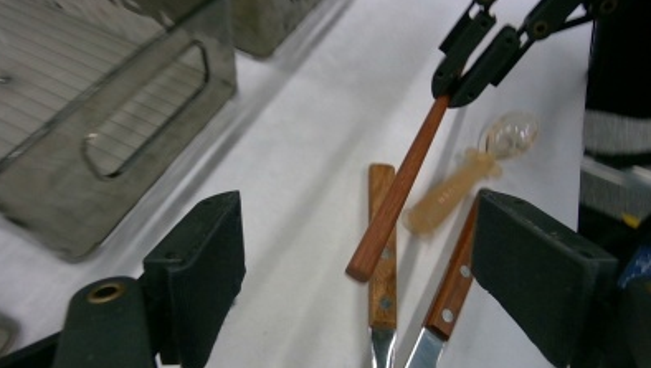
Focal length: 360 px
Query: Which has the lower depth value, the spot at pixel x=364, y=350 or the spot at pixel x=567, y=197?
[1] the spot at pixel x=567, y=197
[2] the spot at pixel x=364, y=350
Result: [2]
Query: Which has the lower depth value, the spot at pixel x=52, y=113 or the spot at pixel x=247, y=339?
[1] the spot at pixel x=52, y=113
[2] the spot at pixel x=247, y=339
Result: [2]
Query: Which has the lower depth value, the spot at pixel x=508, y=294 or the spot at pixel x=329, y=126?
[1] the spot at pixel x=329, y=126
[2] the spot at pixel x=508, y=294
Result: [2]
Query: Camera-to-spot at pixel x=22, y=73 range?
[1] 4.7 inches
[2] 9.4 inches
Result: [2]
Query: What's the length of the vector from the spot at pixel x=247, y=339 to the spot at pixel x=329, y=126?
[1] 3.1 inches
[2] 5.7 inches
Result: [2]
